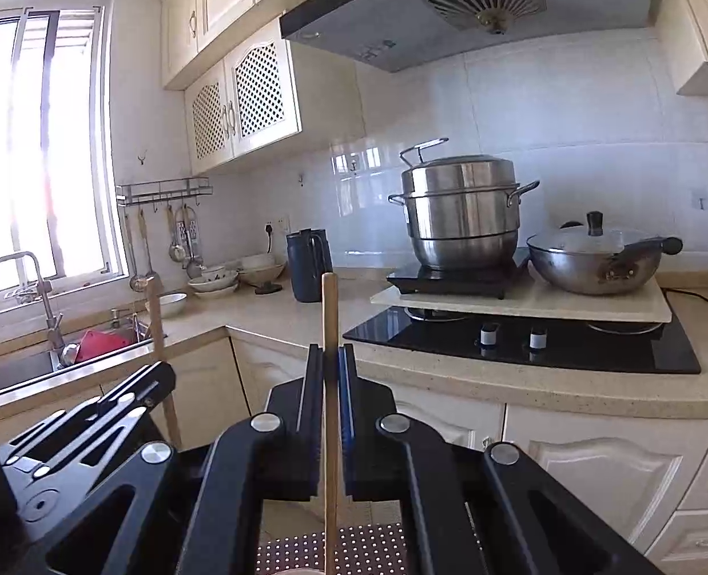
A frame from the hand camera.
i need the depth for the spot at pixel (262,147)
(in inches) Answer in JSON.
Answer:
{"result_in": 44.9}
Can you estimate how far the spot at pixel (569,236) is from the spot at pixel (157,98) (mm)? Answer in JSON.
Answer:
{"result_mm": 1683}
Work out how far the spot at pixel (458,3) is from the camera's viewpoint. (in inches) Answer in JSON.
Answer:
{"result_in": 24.2}
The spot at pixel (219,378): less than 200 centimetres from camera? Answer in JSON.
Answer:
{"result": true}
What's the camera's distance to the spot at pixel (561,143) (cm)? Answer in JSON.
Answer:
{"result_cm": 83.1}
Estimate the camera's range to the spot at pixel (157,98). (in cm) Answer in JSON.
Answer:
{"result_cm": 127.6}
